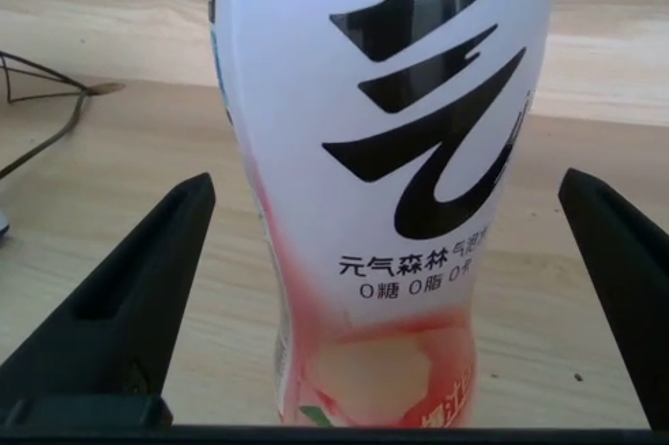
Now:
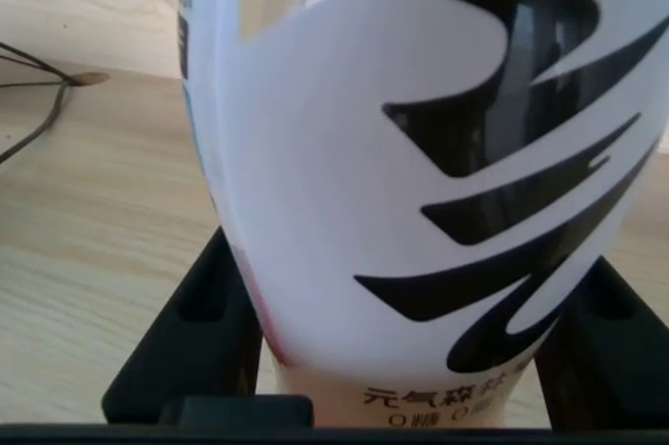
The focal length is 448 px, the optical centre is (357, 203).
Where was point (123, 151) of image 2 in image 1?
[139, 148]
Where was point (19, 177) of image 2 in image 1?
[43, 174]
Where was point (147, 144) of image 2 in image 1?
[162, 142]
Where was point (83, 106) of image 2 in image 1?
[101, 112]
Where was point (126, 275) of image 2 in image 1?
hidden
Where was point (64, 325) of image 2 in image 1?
hidden
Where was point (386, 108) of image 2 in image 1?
moved
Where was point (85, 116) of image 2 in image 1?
[103, 120]
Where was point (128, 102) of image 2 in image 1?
[143, 107]
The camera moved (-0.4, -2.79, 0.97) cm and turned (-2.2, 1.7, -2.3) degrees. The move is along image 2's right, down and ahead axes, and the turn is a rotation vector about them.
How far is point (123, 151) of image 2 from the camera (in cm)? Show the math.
In image 1: (139, 148)
Lens distortion: small
Without the rotation = (139, 148) rotated by (2.2, -1.7, 2.3) degrees = (124, 120)
Parallax in y = 120 - 151 = -31 px
Pixels from centre = 120 - 203 = -83 px
Depth = (focal length * move down - pixels from centre * move ahead) / parallax = (448 * (-2.79) - (-83) * 0.97) / (-31) = (-1249.92 - (-80.51)) / (-31) = -1169.41 / (-31) = 37.7 cm
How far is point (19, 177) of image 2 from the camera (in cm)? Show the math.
In image 1: (43, 174)
Lens distortion: small
Without the rotation = (43, 174) rotated by (2.2, -1.7, 2.3) degrees = (23, 143)
Parallax in y = 143 - 177 = -34 px
Pixels from centre = 143 - 203 = -60 px
Depth = (focal length * move down - pixels from centre * move ahead) / parallax = (448 * (-2.79) - (-60) * 0.97) / (-34) = (-1249.92 - (-58.2)) / (-34) = -1191.72 / (-34) = 35.1 cm
